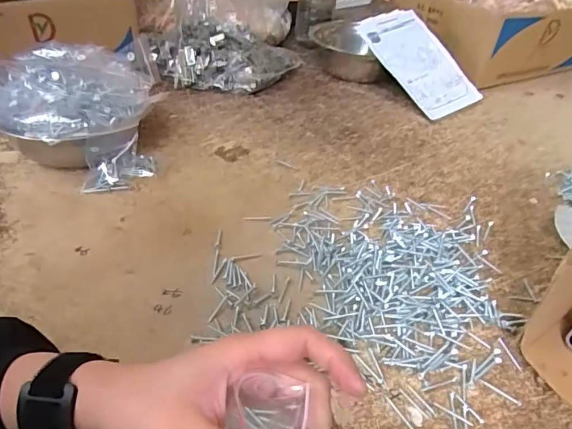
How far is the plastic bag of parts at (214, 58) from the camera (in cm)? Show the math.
Edges: (148, 49), (301, 63)
Real size ≈ 27.8 cm
Size in pixels = √((301 − 148)² + (63 − 49)²) = 154 px
Focal length ≈ 450 px
Depth = focal length × real size / size in pixels = 450 × 27.8 / 154 = 81.2 cm
